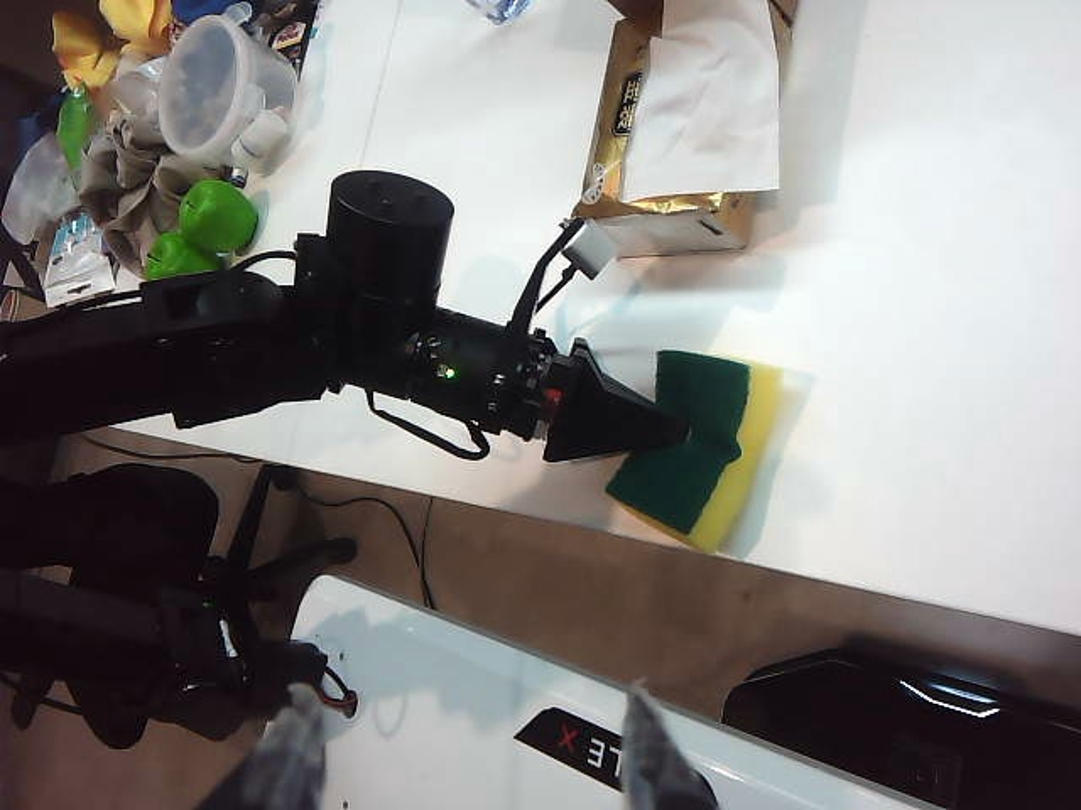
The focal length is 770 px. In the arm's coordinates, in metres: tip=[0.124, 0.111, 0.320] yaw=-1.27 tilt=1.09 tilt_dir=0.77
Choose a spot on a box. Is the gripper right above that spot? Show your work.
Box: pixel (678, 223)
Where the gripper would land: (1027, 704)
Gap right in the image ≈ -0.120 m
Gap up in the image ≈ 0.250 m
Image right, in the arm's axes = (cos(yaw), sin(yaw)) = (cos(-1.27), sin(-1.27)) = (0.296, -0.955)
Image up, in the arm's axes = (-sin(yaw), cos(yaw)) = (0.955, 0.296)
Move = gap right * image right + gap up * image up = -0.120 * (0.296, -0.955) + 0.250 * (0.955, 0.296) = (0.203, 0.189) m
New position = tip + move = (0.124, 0.111) + (0.203, 0.189) = (0.327, 0.300) m
Length of the move = sqrt(0.203^2 + 0.189^2) = 0.277 m
Lined up (within 0.02 m)? 0.277 >= 0.02, so no
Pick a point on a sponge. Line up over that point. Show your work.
Sponge: pixel (688, 488)
Where the gripper would land: (1027, 704)
Gap right in the image ≈ -0.135 m
Gap up in the image ≈ 0.103 m
Image right, in the arm's axes = (cos(yaw), sin(yaw)) = (cos(-1.27), sin(-1.27)) = (0.296, -0.955)
Image up, in the arm's axes = (-sin(yaw), cos(yaw)) = (0.955, 0.296)
Move = gap right * image right + gap up * image up = -0.135 * (0.296, -0.955) + 0.103 * (0.955, 0.296) = (0.058, 0.159) m
New position = tip + move = (0.124, 0.111) + (0.058, 0.159) = (0.182, 0.270) m
Length of the move = sqrt(0.058^2 + 0.159^2) = 0.169 m
Lined up before the move (within 0.02 m)? 0.169 >= 0.02, so no
